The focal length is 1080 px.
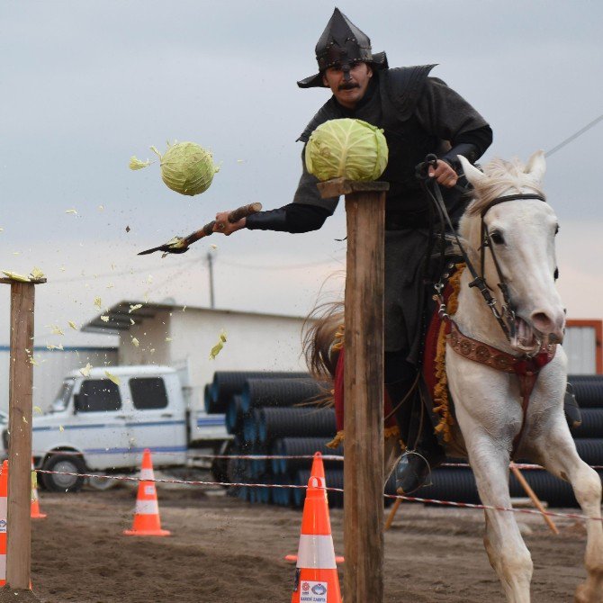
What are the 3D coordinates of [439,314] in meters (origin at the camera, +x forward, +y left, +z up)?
(6.03, -0.77, -0.07)

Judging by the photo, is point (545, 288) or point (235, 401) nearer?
point (545, 288)

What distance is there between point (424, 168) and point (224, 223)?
3.54 feet

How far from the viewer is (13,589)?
6734mm

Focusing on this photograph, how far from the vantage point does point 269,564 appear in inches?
356

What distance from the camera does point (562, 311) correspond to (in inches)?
195

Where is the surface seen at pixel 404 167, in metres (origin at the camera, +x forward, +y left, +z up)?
(6.34, -0.60, 0.78)

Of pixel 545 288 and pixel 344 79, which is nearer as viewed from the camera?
pixel 545 288

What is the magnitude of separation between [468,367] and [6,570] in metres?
3.25

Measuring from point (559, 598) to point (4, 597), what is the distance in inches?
154

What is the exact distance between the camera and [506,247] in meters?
5.22

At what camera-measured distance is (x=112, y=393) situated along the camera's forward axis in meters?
21.2

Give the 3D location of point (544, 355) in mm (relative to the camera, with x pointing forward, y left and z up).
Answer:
(5477, -1225, -275)

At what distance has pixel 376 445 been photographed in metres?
4.64

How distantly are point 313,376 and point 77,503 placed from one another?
1040 cm

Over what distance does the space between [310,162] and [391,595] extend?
3910 millimetres

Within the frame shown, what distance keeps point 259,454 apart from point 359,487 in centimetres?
1214

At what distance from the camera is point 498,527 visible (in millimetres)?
5309

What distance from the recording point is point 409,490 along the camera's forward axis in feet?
21.2

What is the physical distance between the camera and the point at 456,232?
19.5 ft

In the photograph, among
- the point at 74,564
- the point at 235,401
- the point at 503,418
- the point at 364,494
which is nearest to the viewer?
the point at 364,494

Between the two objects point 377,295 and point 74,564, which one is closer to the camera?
point 377,295

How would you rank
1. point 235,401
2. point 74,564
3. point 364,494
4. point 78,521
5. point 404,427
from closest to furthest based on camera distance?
point 364,494
point 404,427
point 74,564
point 78,521
point 235,401
